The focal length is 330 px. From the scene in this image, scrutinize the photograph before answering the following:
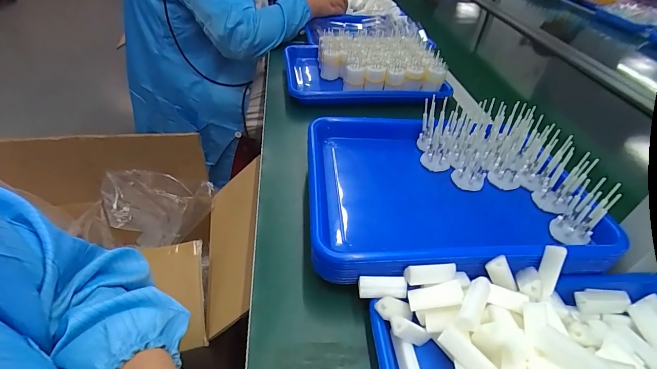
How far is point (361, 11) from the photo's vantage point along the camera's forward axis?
43.37 inches

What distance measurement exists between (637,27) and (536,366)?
1.54 metres

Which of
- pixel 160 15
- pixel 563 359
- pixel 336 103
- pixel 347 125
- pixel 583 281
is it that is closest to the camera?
pixel 563 359

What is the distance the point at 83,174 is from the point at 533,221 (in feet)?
2.64

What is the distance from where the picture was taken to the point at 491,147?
0.46m

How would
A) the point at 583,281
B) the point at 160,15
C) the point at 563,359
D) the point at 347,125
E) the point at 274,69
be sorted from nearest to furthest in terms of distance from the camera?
the point at 563,359 < the point at 583,281 < the point at 347,125 < the point at 274,69 < the point at 160,15

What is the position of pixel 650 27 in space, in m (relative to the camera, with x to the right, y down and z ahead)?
(1.125, -0.550, 1.166)

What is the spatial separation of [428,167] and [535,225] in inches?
5.68

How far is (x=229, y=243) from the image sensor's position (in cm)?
75.9

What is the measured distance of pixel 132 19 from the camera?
0.93m

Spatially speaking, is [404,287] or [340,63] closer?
[404,287]

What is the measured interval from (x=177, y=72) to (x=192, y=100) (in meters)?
0.09

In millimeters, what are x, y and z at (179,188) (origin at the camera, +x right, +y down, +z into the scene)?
(-301, 8, 674)

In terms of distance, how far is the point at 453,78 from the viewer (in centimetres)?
72.9

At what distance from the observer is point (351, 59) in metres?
0.66

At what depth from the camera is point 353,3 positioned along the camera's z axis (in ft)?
3.80

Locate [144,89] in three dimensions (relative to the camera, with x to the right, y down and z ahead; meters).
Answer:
(-0.567, -0.293, 1.029)

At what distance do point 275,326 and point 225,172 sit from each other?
0.94 metres

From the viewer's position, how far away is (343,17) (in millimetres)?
1009

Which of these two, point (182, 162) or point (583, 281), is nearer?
point (583, 281)

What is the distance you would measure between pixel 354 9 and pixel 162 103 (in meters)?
0.70

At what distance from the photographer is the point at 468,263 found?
12.84 inches
